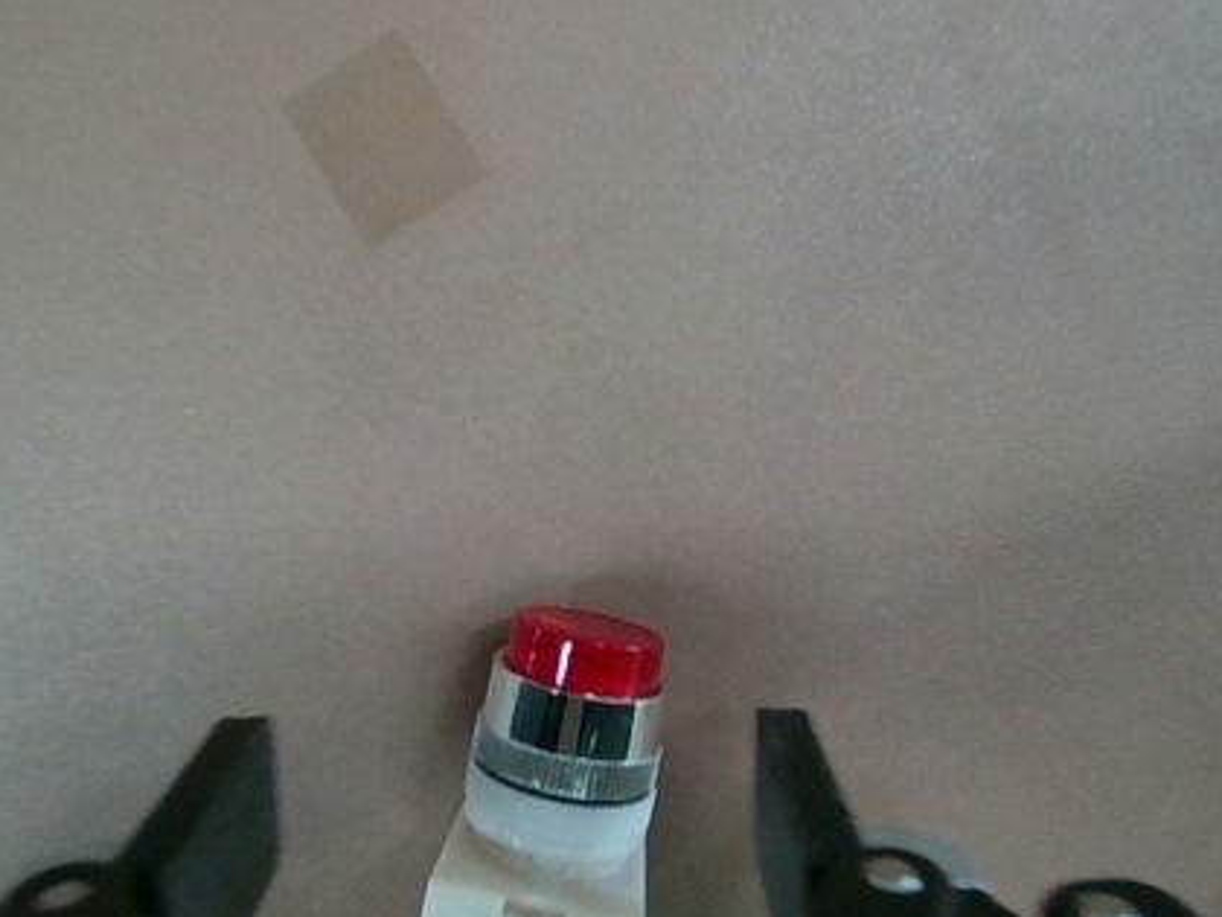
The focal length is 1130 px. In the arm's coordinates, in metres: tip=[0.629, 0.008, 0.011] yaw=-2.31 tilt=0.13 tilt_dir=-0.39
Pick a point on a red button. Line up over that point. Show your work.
Red button: pixel (554, 819)
Spot straight below the gripper: (517, 762)
Error right in the picture ≈ 0.006 m
Error up in the picture ≈ -0.005 m
Picture right, in the arm's axes = (cos(yaw), sin(yaw)) = (cos(-2.31), sin(-2.31)) = (-0.674, -0.739)
Picture up, in the arm's axes = (-sin(yaw), cos(yaw)) = (0.739, -0.674)
Move = error right * picture right + error up * picture up = 0.006 * (-0.674, -0.739) + (-0.005) * (0.739, -0.674) = (-0.008, -0.001) m
Goal = tip + move = (0.629, 0.008) + (-0.008, -0.001) = (0.621, 0.007) m
Length of the move = sqrt((-0.008)^2 + (-0.001)^2) = 0.008 m
Already lined up (within 0.02 m)? 0.008 < 0.02, so yes
